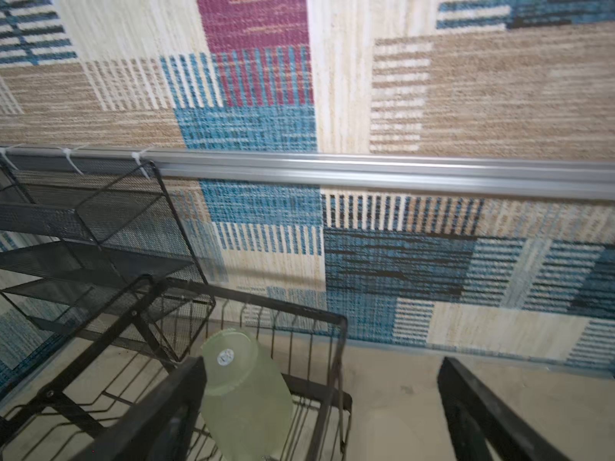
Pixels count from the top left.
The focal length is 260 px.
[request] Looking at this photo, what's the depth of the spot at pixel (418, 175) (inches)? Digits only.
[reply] 11.4
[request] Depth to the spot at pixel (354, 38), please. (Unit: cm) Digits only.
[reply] 29.5
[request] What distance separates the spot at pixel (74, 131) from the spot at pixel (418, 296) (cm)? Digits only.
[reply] 65.9
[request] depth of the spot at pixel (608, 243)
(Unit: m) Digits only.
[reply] 0.354
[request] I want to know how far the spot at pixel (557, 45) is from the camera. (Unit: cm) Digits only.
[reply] 25.7
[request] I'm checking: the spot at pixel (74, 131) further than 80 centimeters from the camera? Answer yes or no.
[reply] no
